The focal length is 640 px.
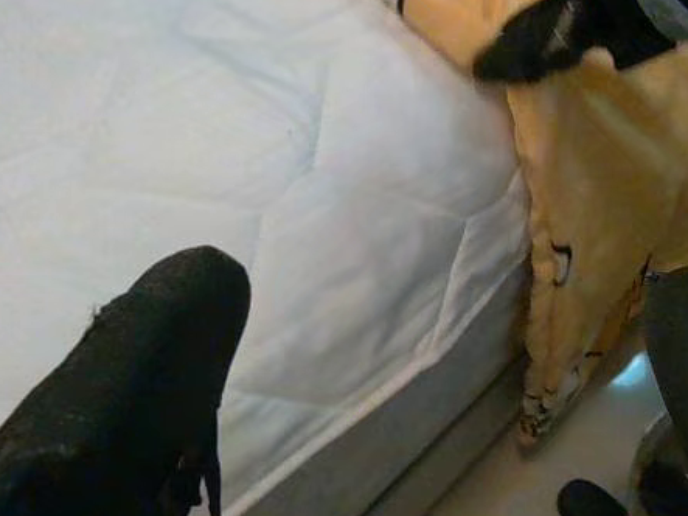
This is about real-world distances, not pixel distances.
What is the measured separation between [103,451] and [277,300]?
0.244 m

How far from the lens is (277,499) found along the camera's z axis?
34.3 cm

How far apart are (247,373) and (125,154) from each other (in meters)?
0.128

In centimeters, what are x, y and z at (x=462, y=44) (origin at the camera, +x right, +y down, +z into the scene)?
(6.6, -11.9, 34.7)

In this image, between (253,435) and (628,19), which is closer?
(628,19)

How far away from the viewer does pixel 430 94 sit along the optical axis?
0.350 metres

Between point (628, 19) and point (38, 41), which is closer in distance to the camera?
point (628, 19)

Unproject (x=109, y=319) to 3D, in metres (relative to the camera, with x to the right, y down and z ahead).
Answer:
(-0.028, 0.007, 0.078)

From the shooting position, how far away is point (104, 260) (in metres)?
0.299

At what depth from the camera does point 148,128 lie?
335 mm

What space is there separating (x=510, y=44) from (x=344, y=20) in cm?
10.8

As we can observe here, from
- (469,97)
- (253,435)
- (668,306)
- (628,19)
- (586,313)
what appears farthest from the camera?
(586,313)

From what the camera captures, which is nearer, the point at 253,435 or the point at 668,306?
the point at 668,306

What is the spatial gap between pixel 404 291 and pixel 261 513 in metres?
0.138

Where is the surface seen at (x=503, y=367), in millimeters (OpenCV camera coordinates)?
(138, 94, 541)

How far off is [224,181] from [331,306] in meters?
0.082

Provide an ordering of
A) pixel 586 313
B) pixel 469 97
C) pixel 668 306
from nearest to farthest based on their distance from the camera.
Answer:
pixel 668 306
pixel 469 97
pixel 586 313

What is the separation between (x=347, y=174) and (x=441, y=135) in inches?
2.37

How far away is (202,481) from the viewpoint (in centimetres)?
9.2

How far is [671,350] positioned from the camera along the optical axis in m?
0.088

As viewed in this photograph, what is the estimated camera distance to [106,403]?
6.5 cm

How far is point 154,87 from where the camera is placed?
1.146 feet

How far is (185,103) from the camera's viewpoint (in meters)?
0.342
